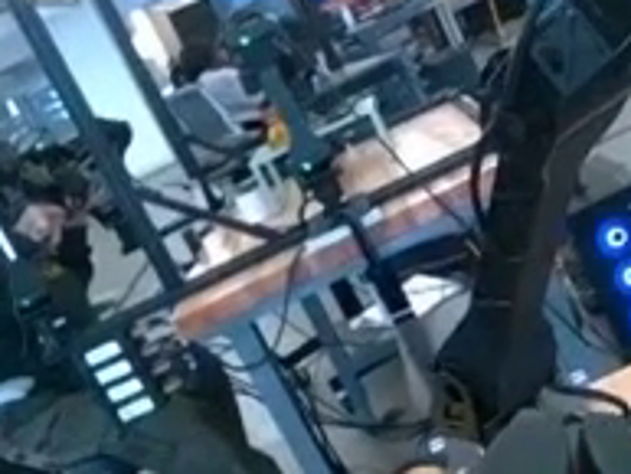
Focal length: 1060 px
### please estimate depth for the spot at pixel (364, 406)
Maybe 3077 mm.

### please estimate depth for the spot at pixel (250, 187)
Maybe 2707 mm.

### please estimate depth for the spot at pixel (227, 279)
Maybe 2121 mm.

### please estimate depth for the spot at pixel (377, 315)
Maybe 3428 mm.

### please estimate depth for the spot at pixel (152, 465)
Maybe 2315 mm.

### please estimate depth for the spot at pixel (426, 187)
Maybe 2013 mm.

